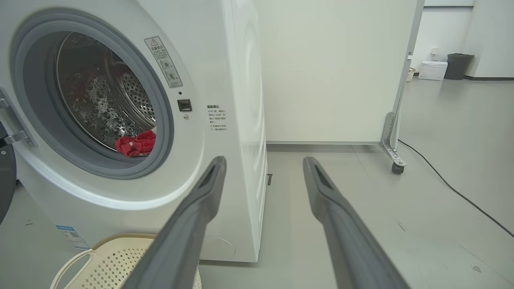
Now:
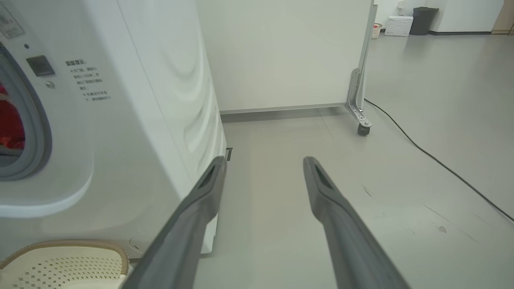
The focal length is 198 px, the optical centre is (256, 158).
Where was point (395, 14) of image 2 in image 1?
[428, 59]
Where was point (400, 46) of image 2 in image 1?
[434, 89]
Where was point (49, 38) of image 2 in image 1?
[201, 90]
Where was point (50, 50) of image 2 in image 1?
[199, 97]
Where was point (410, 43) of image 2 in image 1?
[445, 87]
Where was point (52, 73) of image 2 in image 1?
[190, 110]
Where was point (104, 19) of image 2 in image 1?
[236, 82]
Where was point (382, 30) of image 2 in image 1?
[415, 74]
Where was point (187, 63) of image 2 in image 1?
[256, 103]
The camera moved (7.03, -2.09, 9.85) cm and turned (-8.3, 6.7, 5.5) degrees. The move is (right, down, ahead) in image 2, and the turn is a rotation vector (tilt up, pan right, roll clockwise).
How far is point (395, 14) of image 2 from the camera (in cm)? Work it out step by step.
Same point in image 1: (428, 59)
Lens distortion: too large to triangulate
Depth ≈ 247.3 cm
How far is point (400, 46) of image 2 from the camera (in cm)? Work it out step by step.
Same point in image 1: (434, 89)
Lens distortion: too large to triangulate
Depth ≈ 209.3 cm
